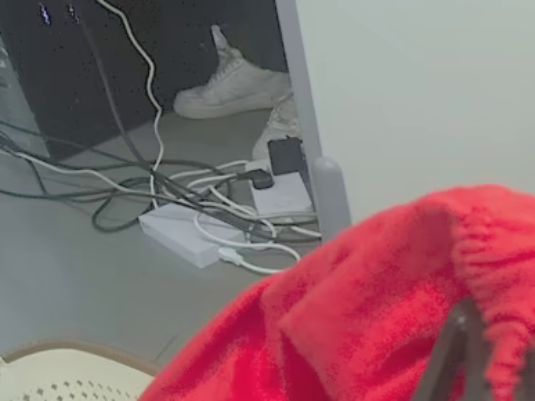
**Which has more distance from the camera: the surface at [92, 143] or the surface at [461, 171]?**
surface at [92, 143]

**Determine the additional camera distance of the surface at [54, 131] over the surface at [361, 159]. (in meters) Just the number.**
0.85

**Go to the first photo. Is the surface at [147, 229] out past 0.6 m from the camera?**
Yep

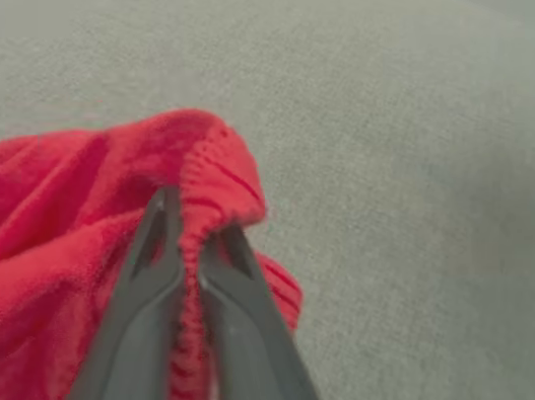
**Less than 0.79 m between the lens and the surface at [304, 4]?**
Yep

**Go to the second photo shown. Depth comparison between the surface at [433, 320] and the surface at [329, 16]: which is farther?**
surface at [329, 16]

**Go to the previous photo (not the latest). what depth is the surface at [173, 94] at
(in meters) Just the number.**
1.90

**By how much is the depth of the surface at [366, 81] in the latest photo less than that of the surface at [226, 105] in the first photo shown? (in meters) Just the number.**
1.53

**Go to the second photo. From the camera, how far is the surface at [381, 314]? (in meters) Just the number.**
0.21

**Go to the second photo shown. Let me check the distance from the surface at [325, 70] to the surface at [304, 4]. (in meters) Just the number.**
0.09

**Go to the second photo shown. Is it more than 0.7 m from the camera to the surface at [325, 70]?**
Nope

